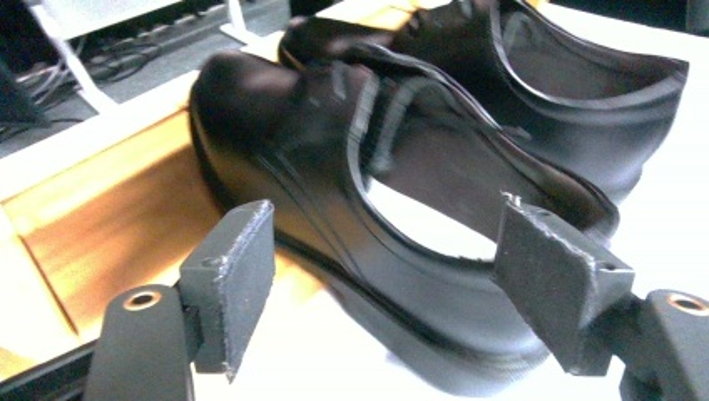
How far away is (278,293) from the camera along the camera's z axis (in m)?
0.208

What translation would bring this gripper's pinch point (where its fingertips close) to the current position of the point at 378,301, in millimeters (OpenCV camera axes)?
(2, 42, 65)

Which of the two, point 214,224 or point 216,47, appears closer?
point 214,224

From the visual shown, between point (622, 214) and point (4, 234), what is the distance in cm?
40.9

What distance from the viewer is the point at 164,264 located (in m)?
0.219

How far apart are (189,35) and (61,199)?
2.170m

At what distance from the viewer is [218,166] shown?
22.7 cm

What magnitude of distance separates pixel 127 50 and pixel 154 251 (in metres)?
2.229

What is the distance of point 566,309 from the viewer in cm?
7.1

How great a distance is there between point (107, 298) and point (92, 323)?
0.58 inches

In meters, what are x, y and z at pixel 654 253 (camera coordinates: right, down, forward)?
(0.185, 0.032, 0.222)

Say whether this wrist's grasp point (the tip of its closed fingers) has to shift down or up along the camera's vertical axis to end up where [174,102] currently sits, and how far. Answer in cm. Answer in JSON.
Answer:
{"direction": "up", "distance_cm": 9.6}

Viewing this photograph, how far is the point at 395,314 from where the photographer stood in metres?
0.174

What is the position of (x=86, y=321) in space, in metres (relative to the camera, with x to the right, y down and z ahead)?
(-0.148, 0.067, 0.198)

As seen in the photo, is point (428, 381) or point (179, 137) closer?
point (428, 381)

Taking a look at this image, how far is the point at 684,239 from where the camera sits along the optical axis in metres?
0.228

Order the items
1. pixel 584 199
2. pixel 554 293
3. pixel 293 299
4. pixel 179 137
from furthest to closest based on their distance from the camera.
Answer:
pixel 179 137
pixel 293 299
pixel 584 199
pixel 554 293

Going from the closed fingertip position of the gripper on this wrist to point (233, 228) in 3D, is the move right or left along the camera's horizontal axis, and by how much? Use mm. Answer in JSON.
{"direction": "left", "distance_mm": 37}

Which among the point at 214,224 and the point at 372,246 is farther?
the point at 214,224

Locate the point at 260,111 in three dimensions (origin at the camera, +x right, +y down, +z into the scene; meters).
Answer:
(-0.053, -0.051, 0.204)

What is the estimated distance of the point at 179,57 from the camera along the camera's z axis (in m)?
1.923

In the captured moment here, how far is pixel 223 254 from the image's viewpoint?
71 mm

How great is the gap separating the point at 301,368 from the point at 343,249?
64 mm

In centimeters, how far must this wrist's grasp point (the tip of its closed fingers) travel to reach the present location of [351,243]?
6.3

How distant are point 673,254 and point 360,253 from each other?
0.653ft

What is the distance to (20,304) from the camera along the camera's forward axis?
8.07 inches

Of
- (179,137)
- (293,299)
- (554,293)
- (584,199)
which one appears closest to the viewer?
(554,293)
